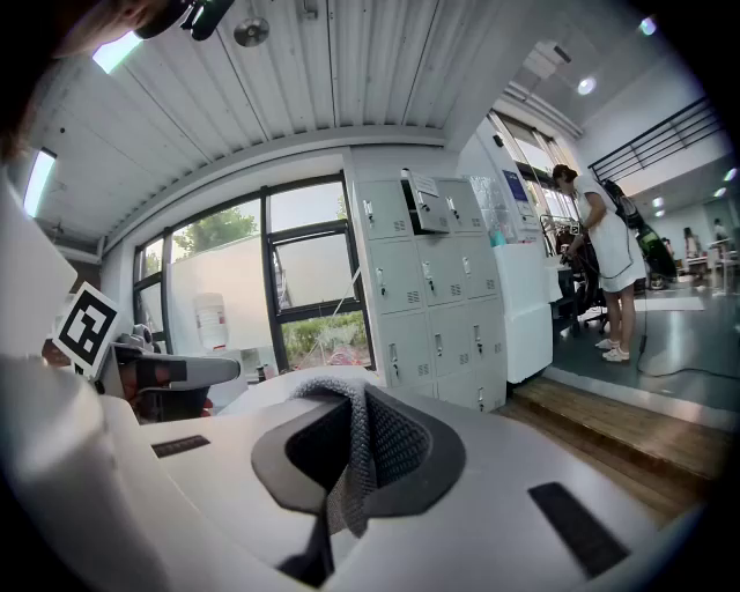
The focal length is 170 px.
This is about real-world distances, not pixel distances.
**I'm wondering how far the spot at (x=319, y=179) is from the spot at (x=283, y=252).**
Roughly 0.97 meters.

**Find out if the spot at (x=409, y=179) is farther than 2 meters from the camera**
nope

**Range to the spot at (x=283, y=252)?**
I'd say 1.76 meters.

**Estimate the camera's range to the spot at (x=495, y=180).**
About 1.26 meters from the camera.

**Can you tell how far the spot at (x=227, y=278) is from the camera?**
It's 1.65 meters away.

**Camera-to-spot at (x=319, y=179) range?**
Its depth is about 1.79 meters.

**How far off is the spot at (x=361, y=220) from whoever took this picture?**
Maybe 1.02 meters.

**depth from camera for the spot at (x=470, y=226)**
Estimated at 1.09 meters.

